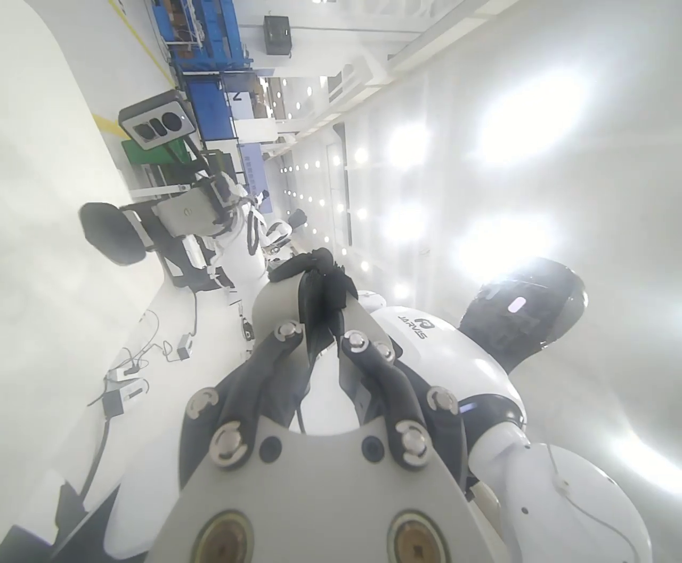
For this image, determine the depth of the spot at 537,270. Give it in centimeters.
49
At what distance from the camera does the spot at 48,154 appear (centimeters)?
41
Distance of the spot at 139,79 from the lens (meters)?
3.03
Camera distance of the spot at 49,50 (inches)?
19
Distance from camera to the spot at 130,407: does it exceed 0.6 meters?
yes
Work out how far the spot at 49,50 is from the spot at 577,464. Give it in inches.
43
